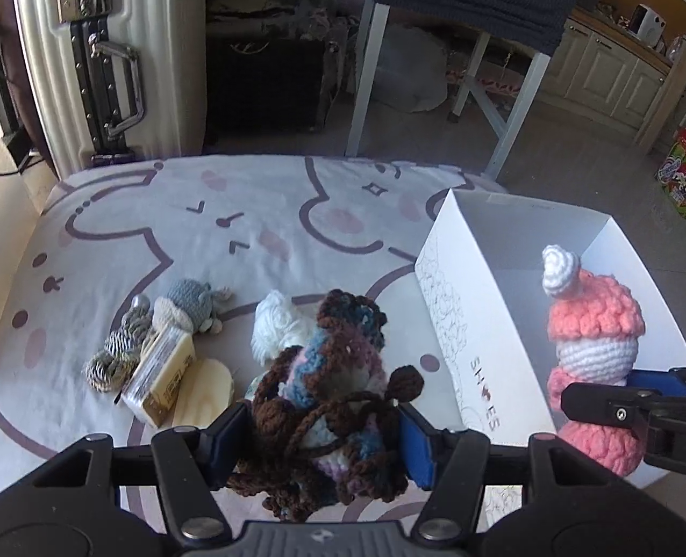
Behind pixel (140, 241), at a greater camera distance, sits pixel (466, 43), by 66 centimetres.
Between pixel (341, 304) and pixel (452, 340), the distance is 25 centimetres.
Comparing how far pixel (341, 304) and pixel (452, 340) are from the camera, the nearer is pixel (341, 304).
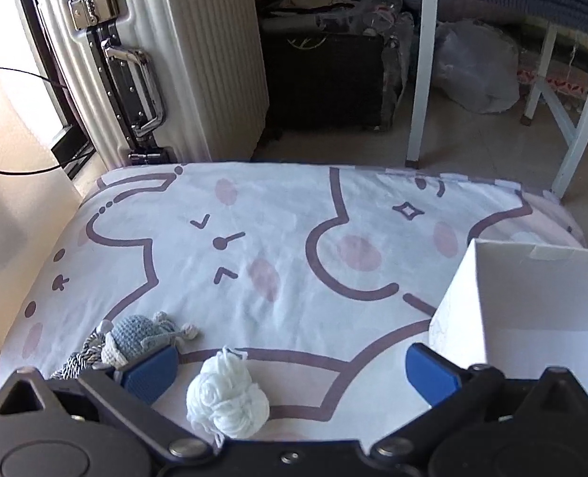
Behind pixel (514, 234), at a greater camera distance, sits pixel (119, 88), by 7 centimetres.
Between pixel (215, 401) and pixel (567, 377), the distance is 21 centimetres.
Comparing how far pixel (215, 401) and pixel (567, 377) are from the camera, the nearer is pixel (567, 377).
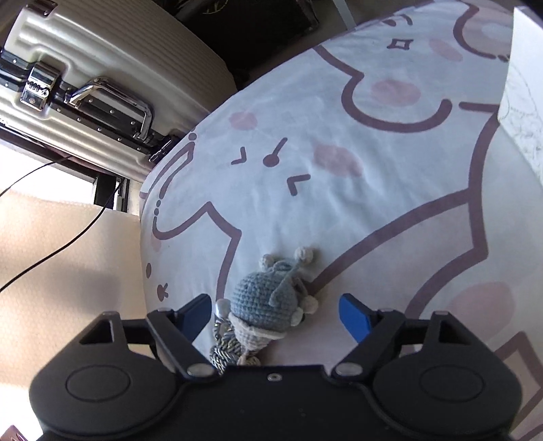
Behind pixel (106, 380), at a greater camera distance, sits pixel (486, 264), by 9 centimetres.
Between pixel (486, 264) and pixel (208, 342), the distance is 28 centimetres.
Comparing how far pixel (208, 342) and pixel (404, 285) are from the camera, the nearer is pixel (404, 285).
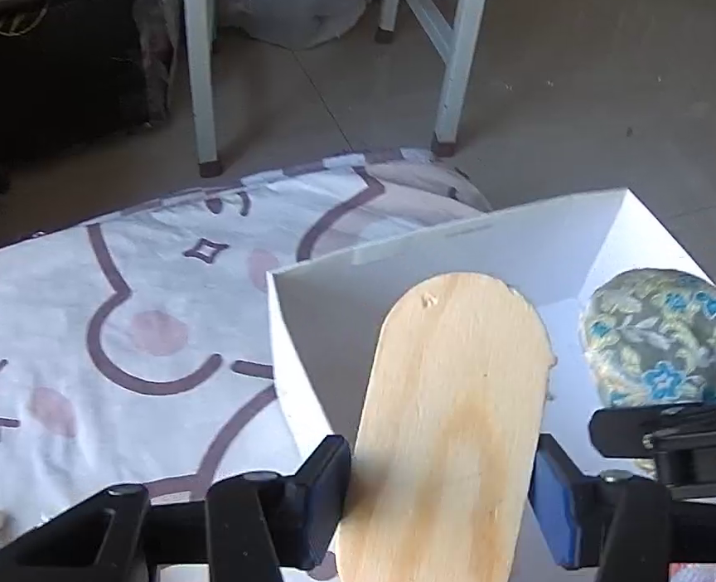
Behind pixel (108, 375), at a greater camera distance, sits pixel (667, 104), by 67 centimetres.
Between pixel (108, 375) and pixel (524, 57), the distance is 102 centimetres.
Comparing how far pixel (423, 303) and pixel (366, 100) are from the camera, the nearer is pixel (423, 303).
